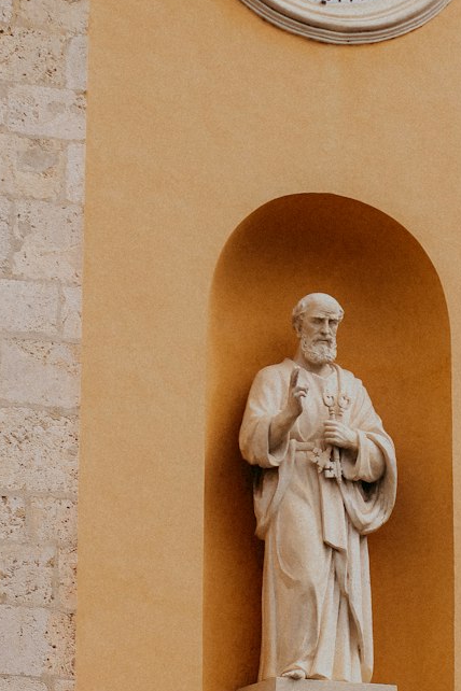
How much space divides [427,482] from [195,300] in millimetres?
1537

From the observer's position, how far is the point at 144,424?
46.5 ft

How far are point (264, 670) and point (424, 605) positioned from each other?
0.95 metres

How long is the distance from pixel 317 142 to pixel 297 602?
7.47 ft

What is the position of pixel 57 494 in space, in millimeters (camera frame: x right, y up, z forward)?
(-786, -678, 13842)

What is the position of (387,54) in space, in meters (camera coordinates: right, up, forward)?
(0.78, 1.46, 15.13)

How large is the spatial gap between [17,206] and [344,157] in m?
1.77

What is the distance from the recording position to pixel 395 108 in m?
15.1

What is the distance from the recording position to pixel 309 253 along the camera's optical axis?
15216 mm

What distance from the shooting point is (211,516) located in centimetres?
1459

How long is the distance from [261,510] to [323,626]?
638mm

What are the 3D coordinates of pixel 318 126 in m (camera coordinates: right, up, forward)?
(0.43, 1.08, 14.89)

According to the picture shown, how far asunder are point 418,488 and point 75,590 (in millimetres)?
2046

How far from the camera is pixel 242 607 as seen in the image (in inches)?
579

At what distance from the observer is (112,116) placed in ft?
47.4

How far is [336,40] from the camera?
49.3 feet

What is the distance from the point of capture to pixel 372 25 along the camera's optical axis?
15.0 meters

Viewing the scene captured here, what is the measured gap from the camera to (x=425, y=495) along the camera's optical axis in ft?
49.0
